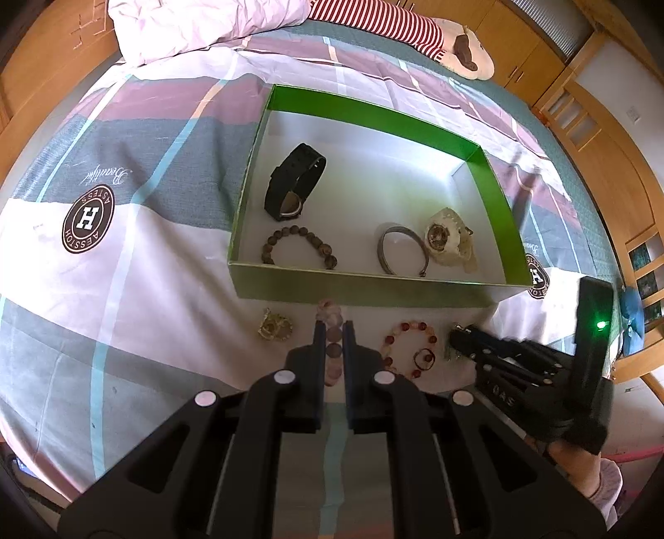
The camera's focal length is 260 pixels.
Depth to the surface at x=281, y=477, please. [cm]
Roughly 14.4 centimetres.

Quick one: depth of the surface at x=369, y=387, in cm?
Roughly 7.8 centimetres.

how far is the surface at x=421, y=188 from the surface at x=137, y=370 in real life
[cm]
Roughly 36.2 centimetres.

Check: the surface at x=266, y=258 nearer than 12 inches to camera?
Yes.

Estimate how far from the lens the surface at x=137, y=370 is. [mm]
Roughly 146 millimetres.

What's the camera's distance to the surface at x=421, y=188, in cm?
Roughly 30.5 centimetres.

